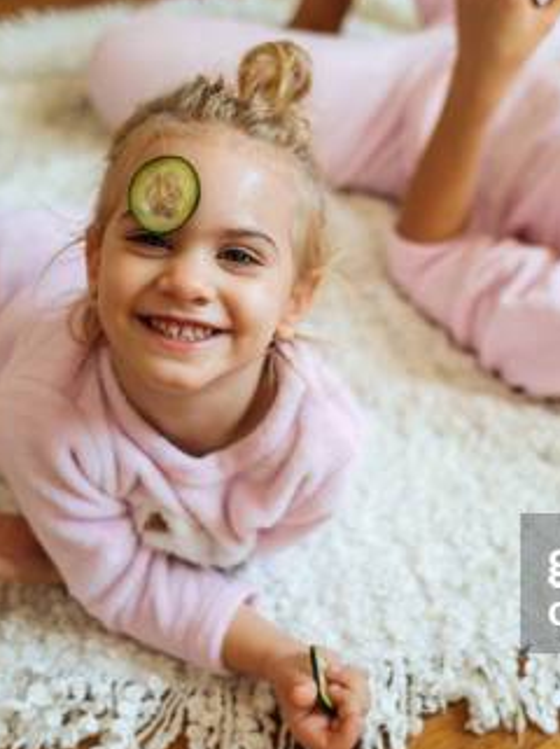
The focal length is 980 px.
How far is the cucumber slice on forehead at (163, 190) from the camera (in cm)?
50.5
